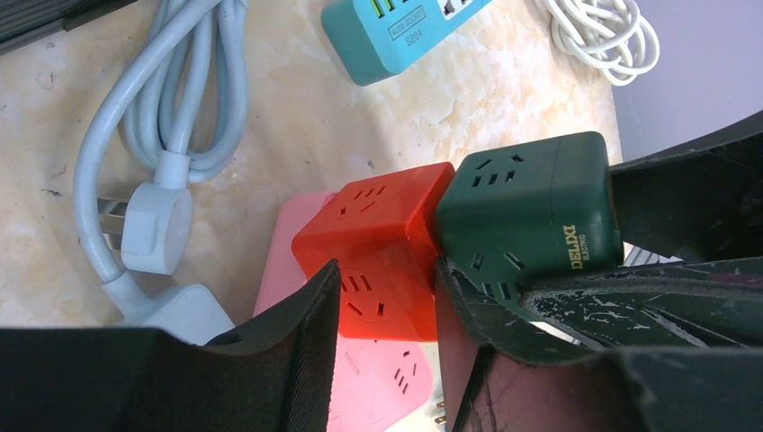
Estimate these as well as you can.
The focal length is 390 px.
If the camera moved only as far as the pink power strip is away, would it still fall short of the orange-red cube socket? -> no
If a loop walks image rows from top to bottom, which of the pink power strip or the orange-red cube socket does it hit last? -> the pink power strip
